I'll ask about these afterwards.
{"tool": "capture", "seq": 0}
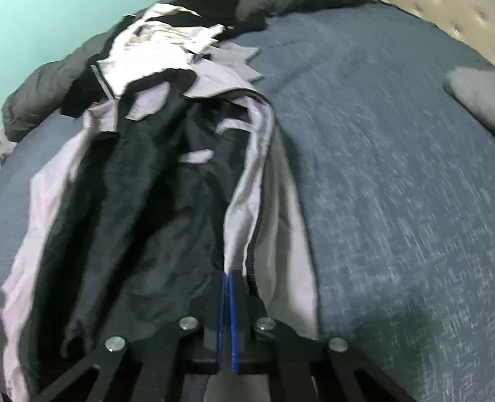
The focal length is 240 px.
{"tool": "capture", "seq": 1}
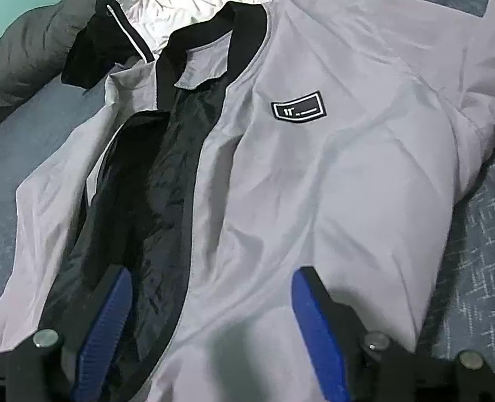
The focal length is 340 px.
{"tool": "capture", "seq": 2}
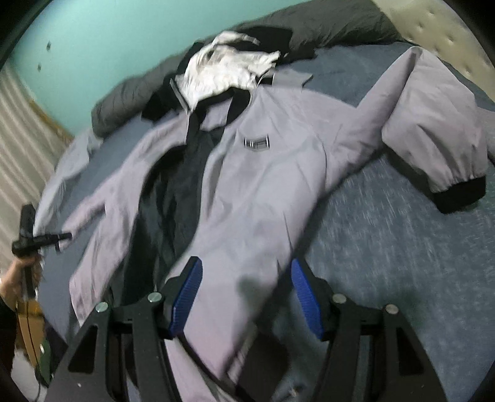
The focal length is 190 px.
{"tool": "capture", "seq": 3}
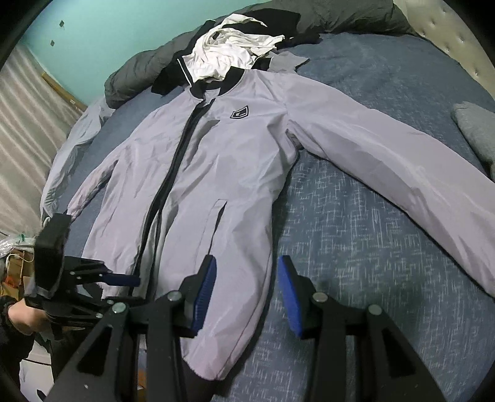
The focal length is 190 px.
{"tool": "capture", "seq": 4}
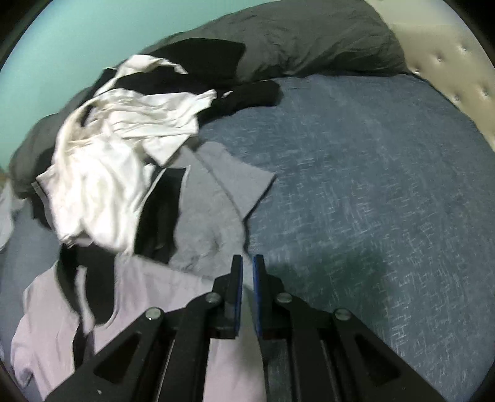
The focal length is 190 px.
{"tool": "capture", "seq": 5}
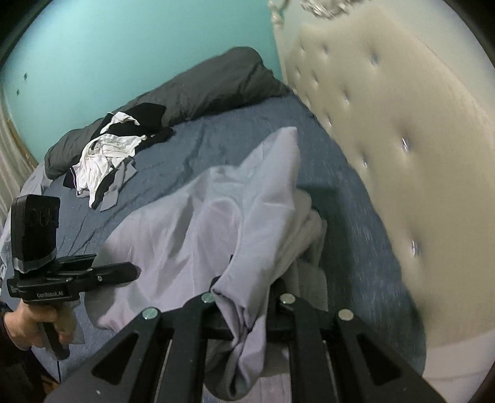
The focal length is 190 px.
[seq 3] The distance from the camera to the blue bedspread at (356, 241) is 188 mm.
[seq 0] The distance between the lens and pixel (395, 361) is 118 mm.
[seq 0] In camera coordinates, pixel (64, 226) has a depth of 229 mm.
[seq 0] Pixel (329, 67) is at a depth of 373 mm.
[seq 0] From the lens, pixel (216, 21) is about 649 mm away.
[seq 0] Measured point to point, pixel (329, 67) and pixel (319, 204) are 307 mm apart.
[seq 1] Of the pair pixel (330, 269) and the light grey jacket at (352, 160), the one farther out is the light grey jacket at (352, 160).
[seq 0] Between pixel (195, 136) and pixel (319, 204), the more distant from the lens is pixel (195, 136).
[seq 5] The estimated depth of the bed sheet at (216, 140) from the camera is 623 mm.
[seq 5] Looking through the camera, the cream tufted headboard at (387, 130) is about 207 mm away.
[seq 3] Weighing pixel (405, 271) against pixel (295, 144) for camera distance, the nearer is pixel (405, 271).
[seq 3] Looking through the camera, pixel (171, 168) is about 360 mm away.
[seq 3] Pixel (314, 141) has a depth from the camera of 246 mm.
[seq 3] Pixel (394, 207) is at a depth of 184 mm.
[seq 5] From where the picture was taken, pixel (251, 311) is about 74 mm away.
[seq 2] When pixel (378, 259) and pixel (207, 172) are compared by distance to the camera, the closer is pixel (378, 259).
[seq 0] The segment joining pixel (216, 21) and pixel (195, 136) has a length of 661 mm.
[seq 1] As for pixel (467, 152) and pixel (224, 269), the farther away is pixel (224, 269).
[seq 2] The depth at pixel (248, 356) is 155 mm.
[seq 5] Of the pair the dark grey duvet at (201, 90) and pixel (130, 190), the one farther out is the dark grey duvet at (201, 90).
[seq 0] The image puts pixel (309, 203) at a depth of 231 mm.
